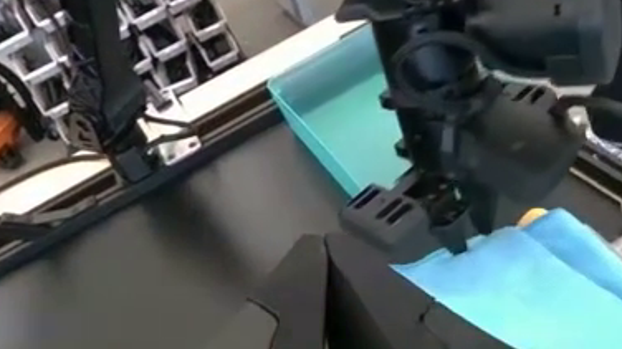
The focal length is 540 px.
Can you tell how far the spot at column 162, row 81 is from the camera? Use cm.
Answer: 223.0
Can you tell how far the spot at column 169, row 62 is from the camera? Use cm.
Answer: 222.3
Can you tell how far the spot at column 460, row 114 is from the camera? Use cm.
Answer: 33.6
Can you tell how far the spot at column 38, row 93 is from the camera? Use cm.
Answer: 216.1
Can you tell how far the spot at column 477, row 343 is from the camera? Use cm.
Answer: 6.4
